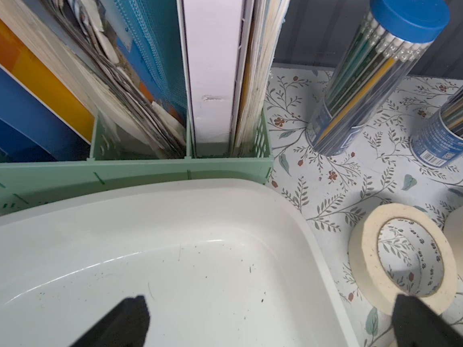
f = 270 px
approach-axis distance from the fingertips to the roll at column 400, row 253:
7.4 inches.
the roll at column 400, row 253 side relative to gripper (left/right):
Right.
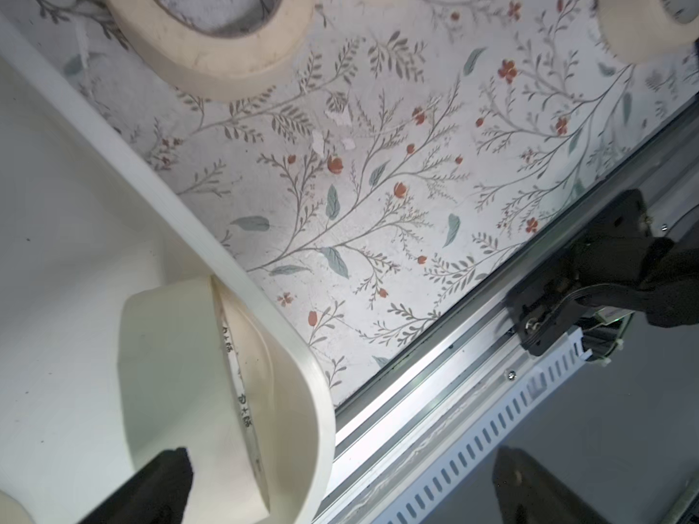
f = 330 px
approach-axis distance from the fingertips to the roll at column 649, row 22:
11.9 inches.
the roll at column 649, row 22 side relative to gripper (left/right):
Right.
